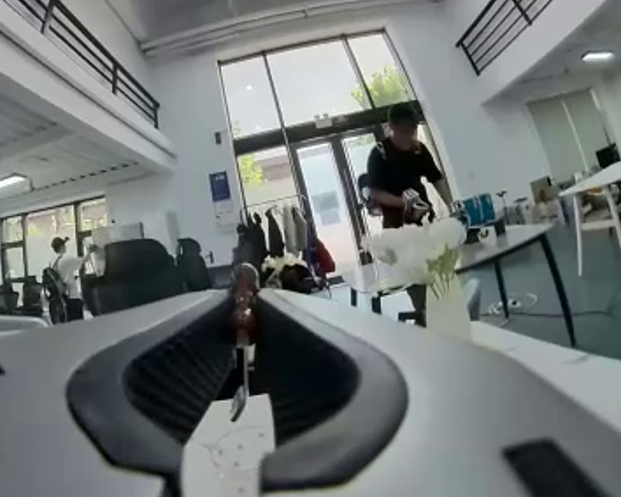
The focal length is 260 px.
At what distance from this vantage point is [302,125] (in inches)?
160.76

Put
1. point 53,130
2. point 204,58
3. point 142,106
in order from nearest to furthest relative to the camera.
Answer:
point 53,130 < point 142,106 < point 204,58

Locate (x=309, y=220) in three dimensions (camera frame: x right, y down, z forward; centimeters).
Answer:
(-0.7, -43.0, 419.1)

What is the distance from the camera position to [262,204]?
4042 mm

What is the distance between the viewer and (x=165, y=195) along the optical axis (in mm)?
3724

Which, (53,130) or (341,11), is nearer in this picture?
(53,130)

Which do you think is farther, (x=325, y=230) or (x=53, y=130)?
(x=325, y=230)

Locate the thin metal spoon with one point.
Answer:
[239,404]

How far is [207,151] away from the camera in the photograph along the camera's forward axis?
377.9 centimetres

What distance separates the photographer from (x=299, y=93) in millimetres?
4088

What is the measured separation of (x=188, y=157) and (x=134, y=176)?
1013 millimetres

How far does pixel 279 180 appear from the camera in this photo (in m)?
4.113

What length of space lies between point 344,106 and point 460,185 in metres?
2.337

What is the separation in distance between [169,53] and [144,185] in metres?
2.531

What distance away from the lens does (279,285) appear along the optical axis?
3.775 meters

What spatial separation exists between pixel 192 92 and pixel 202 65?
598 millimetres

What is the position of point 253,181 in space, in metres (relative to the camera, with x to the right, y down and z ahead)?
(-0.892, -1.044, 4.065)

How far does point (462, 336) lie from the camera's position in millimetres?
429
